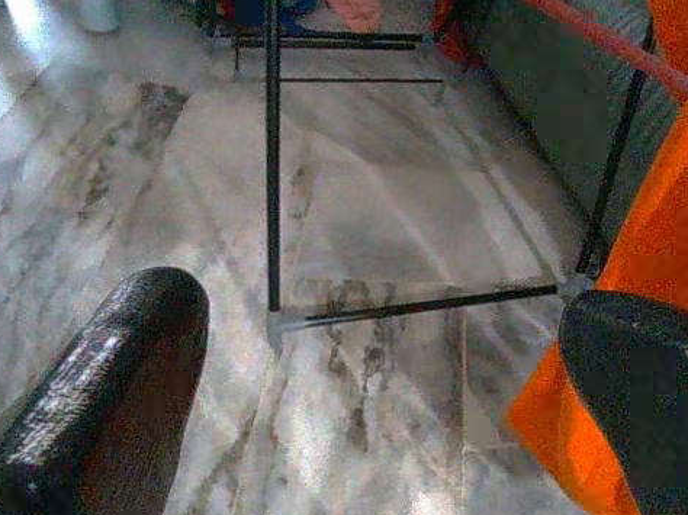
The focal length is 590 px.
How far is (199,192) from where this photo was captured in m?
1.039

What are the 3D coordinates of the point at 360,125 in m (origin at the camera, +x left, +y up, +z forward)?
(-0.036, 0.272, 1.238)

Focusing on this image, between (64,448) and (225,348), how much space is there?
82.4cm

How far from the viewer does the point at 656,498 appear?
75 mm

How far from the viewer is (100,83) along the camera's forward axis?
1167 mm

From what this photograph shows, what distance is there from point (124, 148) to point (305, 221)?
0.351m

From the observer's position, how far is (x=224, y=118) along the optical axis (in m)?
1.167

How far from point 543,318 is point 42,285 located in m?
0.798

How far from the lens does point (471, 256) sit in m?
1.064

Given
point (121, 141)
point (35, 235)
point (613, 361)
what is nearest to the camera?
point (613, 361)

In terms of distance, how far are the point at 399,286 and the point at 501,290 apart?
186mm

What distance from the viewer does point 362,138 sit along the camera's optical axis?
1.212 metres

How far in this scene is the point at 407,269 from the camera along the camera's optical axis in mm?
1019

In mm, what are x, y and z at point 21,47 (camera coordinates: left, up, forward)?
(634, 413, 1187)

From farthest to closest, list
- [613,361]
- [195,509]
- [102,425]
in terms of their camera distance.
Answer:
[195,509] → [613,361] → [102,425]

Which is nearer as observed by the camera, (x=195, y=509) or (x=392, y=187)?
(x=195, y=509)

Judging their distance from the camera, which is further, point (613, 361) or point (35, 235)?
point (35, 235)

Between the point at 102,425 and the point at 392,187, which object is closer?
the point at 102,425

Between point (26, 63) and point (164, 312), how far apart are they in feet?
4.222

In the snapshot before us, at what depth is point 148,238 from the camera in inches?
37.79

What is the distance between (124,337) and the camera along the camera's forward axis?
0.073 metres

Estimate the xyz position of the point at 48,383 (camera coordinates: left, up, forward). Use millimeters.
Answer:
(32, -14, 65)

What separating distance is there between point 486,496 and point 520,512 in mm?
50
